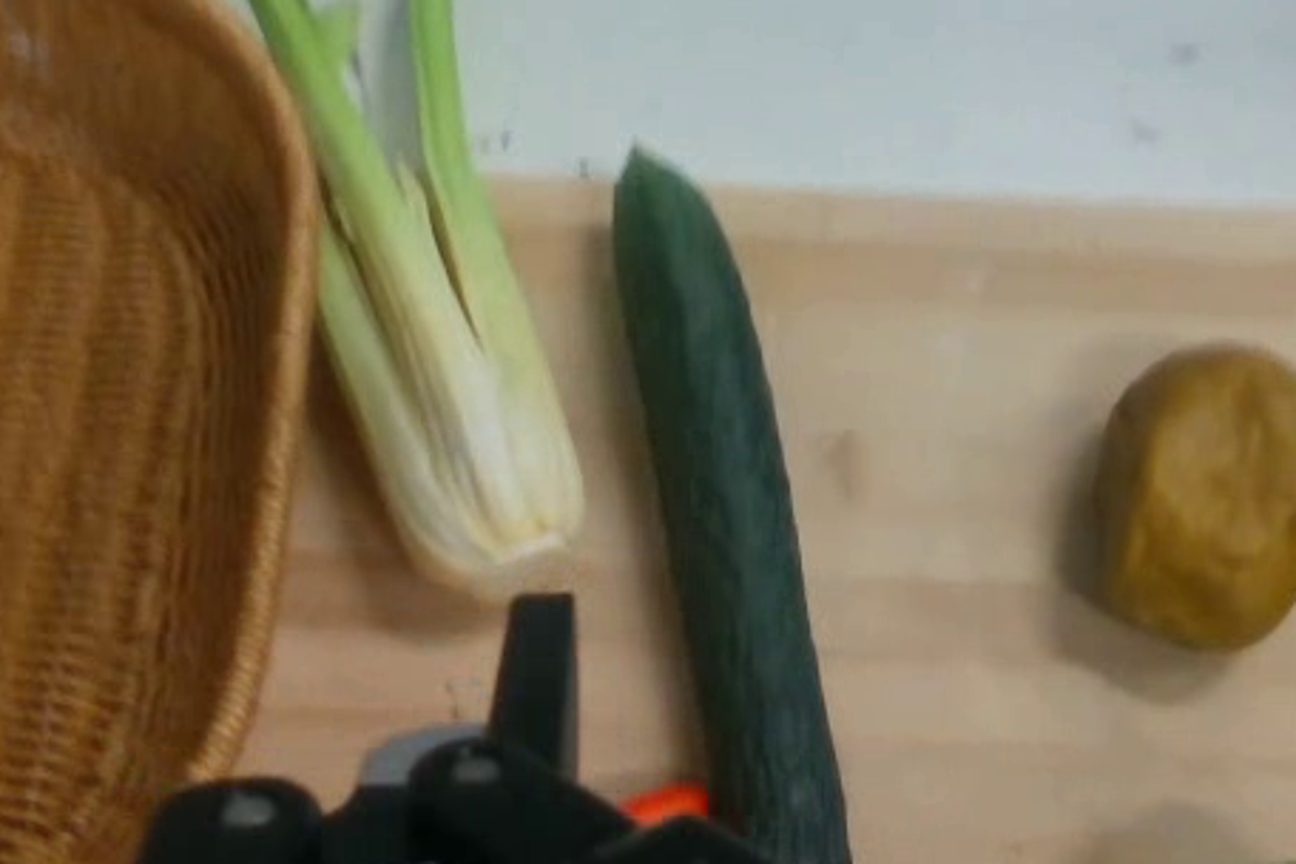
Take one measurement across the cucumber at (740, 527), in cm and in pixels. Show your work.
Real size ~ 3.6 cm
Edge pixels: (668, 540), (791, 518)
Size in the image = sqrt((791 - 668)**2 + (540 - 518)**2) = 125 px
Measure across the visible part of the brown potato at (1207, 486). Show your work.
Real size ~ 8.4 cm
Edge pixels: (1203, 646), (1212, 348)
Size in the image = sqrt((1212 - 1203)**2 + (646 - 348)**2) = 298 px
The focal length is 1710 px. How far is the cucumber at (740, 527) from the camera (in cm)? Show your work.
Depth = focal length * real size / size in the image = 1710 * 3.6 / 125 = 49.2 cm
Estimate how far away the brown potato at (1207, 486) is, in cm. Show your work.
Depth = focal length * real size / size in the image = 1710 * 8.4 / 298 = 48.2 cm
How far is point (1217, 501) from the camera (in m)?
0.471
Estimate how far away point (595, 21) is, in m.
0.607
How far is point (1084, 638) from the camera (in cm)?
50.6
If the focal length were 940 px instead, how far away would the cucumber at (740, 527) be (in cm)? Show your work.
Depth = focal length * real size / size in the image = 940 * 3.6 / 125 = 27.1 cm
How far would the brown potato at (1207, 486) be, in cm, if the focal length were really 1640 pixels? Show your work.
Depth = focal length * real size / size in the image = 1640 * 8.4 / 298 = 46.2 cm
